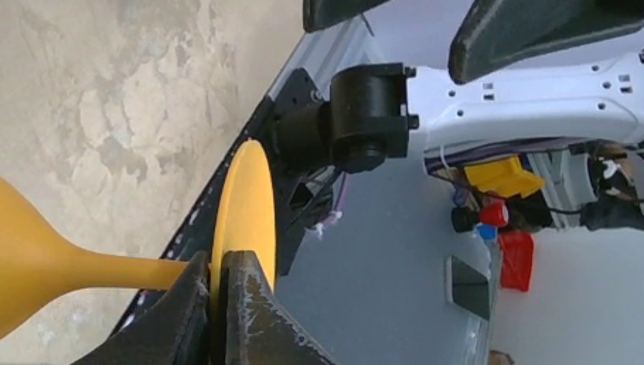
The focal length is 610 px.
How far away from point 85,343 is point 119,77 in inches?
8.01

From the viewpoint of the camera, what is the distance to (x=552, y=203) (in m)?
1.487

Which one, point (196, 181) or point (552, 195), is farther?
point (552, 195)

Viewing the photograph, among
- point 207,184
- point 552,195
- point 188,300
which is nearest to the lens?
point 188,300

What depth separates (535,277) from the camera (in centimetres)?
321.1

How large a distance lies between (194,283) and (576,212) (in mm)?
1568

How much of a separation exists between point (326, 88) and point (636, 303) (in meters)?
2.632

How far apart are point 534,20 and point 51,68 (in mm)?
350

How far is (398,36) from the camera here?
833 mm

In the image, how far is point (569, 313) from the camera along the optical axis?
2.972 metres

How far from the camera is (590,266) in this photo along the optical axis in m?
3.120

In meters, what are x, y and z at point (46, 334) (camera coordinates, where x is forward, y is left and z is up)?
(0.381, 0.179, -0.099)

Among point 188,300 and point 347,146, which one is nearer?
point 188,300

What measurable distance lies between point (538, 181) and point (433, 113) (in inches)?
23.40

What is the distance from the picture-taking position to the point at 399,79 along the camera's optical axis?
0.536 meters

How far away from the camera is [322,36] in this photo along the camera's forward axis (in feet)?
2.420

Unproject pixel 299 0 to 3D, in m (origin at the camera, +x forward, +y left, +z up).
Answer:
(0.720, 0.028, 0.217)

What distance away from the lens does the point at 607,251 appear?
314.8 centimetres

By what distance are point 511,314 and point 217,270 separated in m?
3.174

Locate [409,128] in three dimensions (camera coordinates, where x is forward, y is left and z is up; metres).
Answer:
(0.518, -0.072, 0.046)

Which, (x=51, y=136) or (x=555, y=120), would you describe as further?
(x=555, y=120)

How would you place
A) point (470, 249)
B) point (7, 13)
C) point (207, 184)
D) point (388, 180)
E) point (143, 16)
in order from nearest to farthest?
point (7, 13)
point (143, 16)
point (207, 184)
point (388, 180)
point (470, 249)

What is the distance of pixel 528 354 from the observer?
2.895m
